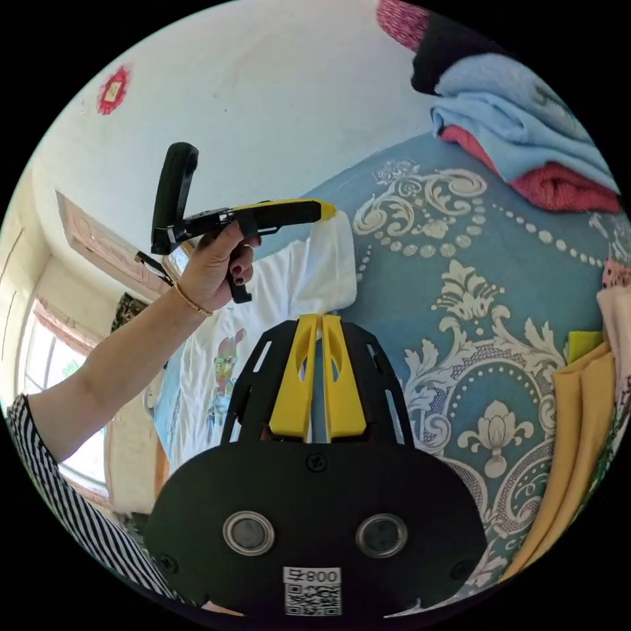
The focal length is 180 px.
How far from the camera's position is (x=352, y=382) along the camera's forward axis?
7.6cm

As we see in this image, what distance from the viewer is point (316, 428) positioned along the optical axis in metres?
0.184

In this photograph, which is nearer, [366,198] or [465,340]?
[465,340]

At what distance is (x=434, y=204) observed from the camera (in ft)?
0.662

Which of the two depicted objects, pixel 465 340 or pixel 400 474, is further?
pixel 465 340

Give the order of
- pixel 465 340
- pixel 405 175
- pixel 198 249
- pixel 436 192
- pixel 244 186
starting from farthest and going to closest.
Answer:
pixel 244 186 > pixel 405 175 > pixel 436 192 > pixel 198 249 > pixel 465 340

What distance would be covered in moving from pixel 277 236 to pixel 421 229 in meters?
0.401

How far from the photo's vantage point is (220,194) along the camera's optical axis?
557 millimetres

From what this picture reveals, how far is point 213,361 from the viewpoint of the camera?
43.2 centimetres

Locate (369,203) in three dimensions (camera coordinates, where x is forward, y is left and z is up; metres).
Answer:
(0.296, -0.095, 0.222)

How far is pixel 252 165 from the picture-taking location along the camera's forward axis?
458 millimetres

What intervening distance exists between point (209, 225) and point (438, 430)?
28.3 cm

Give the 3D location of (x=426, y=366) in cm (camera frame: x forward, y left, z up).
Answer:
(14.2, -9.5, -3.8)

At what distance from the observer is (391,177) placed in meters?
0.290

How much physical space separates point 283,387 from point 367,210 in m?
0.330

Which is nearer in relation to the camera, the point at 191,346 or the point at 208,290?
the point at 208,290

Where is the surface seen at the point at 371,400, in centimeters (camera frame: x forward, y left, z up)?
(6.8, -2.1, -3.1)

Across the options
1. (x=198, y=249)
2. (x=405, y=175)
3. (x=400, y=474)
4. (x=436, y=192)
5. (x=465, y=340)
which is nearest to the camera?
(x=400, y=474)

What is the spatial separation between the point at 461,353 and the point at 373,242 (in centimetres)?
19.0

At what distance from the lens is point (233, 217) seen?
15.9 cm

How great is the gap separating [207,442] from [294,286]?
0.379 meters

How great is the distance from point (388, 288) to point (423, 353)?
0.287ft

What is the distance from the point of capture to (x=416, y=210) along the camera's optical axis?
0.721 ft
